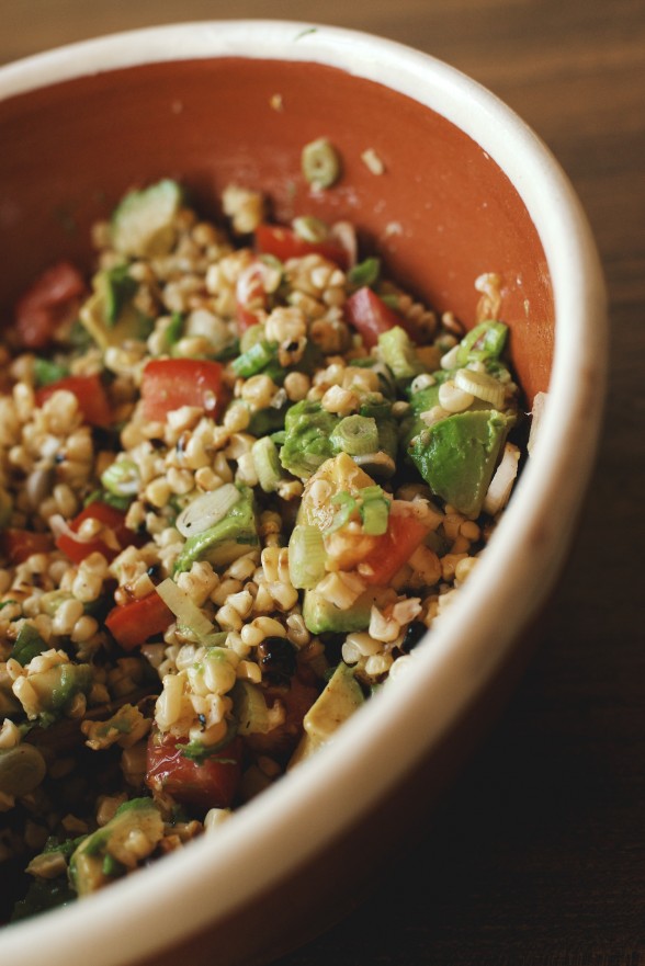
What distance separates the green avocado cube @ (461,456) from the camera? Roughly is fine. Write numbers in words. Twenty-nine centimetres
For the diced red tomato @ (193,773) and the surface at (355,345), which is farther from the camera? The surface at (355,345)
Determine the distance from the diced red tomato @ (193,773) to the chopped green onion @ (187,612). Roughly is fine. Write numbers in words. Three centimetres
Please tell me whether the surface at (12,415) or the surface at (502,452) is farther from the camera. The surface at (12,415)
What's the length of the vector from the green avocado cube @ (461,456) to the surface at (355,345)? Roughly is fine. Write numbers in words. Five centimetres
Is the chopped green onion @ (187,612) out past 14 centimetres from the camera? Yes
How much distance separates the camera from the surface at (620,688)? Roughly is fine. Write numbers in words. Thirty-two centimetres
